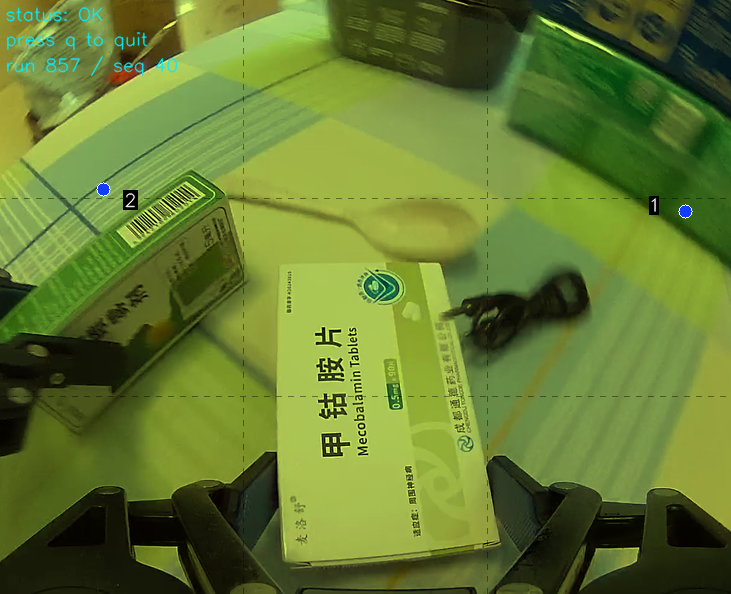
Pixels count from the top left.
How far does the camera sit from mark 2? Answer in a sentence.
The distance between the camera and mark 2 comes out to 20.5 cm.

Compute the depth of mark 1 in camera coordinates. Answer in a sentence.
Relative to the camera, mark 1 sits at a depth of 21.3 cm.

